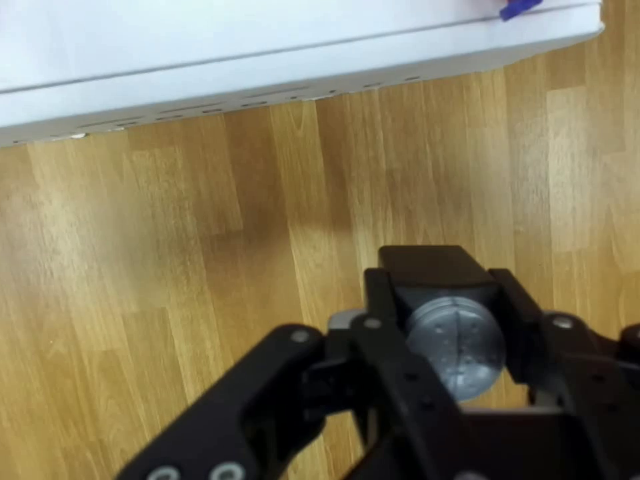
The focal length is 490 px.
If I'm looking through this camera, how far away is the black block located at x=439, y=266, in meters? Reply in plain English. That's 0.169 metres.
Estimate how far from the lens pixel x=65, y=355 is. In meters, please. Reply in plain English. It's about 0.299 metres away.
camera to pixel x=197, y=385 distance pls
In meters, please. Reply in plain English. Pixel x=197, y=385 sits about 0.312 metres away.
